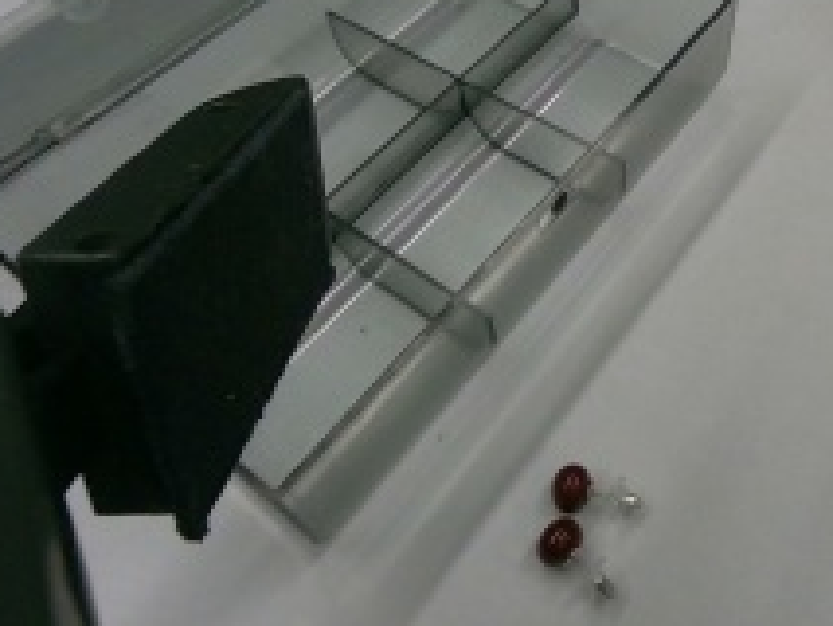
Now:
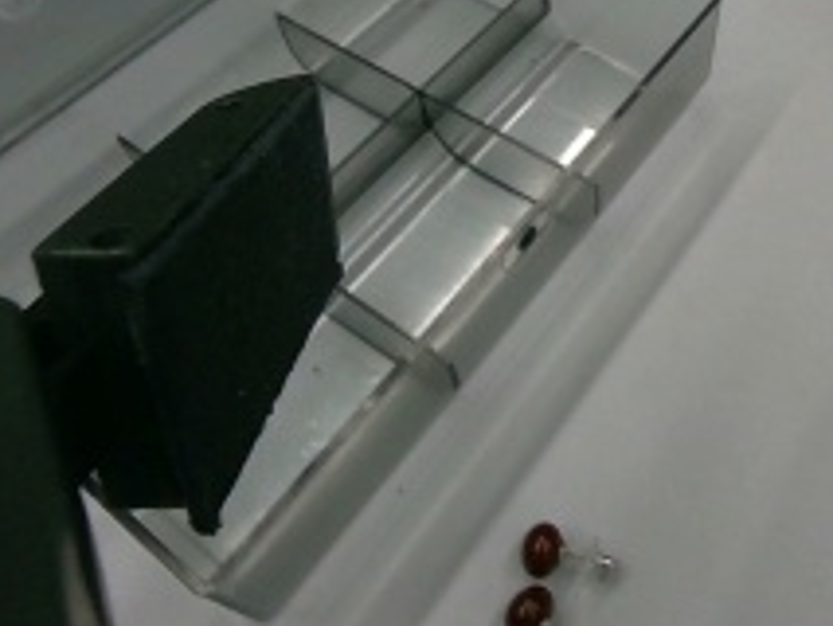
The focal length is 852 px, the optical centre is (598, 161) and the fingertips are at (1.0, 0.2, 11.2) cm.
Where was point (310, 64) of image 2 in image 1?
[358, 57]
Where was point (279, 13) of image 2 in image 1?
[330, 10]
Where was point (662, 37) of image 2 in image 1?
[682, 31]
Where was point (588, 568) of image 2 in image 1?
[613, 505]
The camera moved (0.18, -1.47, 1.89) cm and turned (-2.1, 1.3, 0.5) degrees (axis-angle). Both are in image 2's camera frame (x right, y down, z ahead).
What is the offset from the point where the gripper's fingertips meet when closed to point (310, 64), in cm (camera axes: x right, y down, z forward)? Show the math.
Same point in image 1: (358, 57)
Lens distortion: small
Without the rotation = (358, 57) rotated by (2.1, -1.3, -0.5) degrees = (335, 27)
Parallax in y = 27 - 64 = -37 px
Pixels from centre = 27 - 161 = -134 px
Depth = (focal length · move down - pixels from centre · move ahead) / parallax = (852 · (-1.47) - (-134) · 1.89) / (-37) = (-1252.44 - (-253.26)) / (-37) = -999.18 / (-37) = 27.0 cm
Right of the camera = (x - centre x) · depth / focal length = (310 - 598) · 27.0 / 852 = -9.1 cm
Down from the camera = (y - centre y) · depth / focal length = (64 - 161) · 27.0 / 852 = -3.1 cm
Offset = (right, down, depth) - fingertips = (-9.1, -3.1, 27.0) - (1.0, 0.2, 11.2) = (-10.1, -3.3, 15.8) cm
Is that point where the fingertips would close? no
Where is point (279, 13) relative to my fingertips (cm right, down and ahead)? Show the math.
Same point in image 1: (330, 10)
Lens distortion: small
Without the rotation = (330, 10) rotated by (2.1, -1.3, -0.5) degrees = (305, -21)
Parallax in y = -21 - 13 = -34 px
Pixels from centre = -21 - 161 = -182 px
Depth = (focal length · move down - pixels from centre · move ahead) / parallax = (852 · (-1.47) - (-182) · 1.89) / (-34) = (-1252.44 - (-343.98)) / (-34) = -908.46 / (-34) = 26.7 cm
Right of the camera = (x - centre x) · depth / focal length = (279 - 598) · 26.7 / 852 = -10.0 cm
Down from the camera = (y - centre y) · depth / focal length = (13 - 161) · 26.7 / 852 = -4.6 cm
Offset = (right, down, depth) - fingertips = (-10.0, -4.6, 26.7) - (1.0, 0.2, 11.2) = (-11.0, -4.8, 15.5) cm
Is that point where the fingertips would close? no
